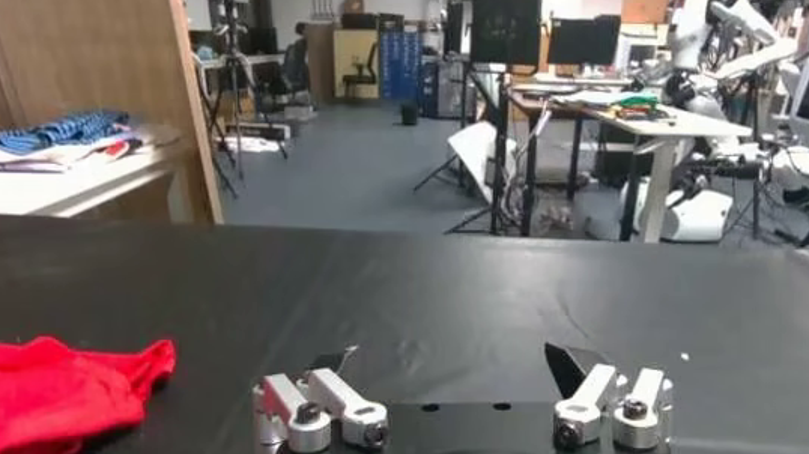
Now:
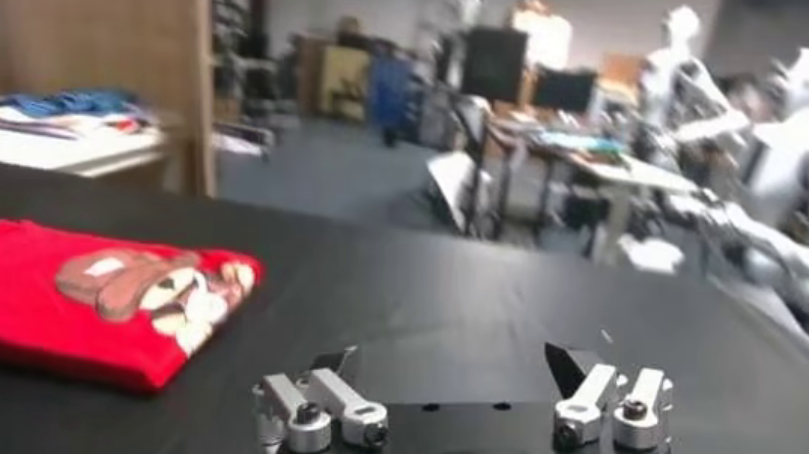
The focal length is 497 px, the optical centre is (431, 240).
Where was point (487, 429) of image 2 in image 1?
on the gripper
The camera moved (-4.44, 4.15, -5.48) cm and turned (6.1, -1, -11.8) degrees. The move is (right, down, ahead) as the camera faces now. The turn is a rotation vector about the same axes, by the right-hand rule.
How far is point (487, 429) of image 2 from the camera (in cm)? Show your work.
Same point in image 1: it moves with the camera, so can't triangulate
Estimated depth ≈ 15.5 cm
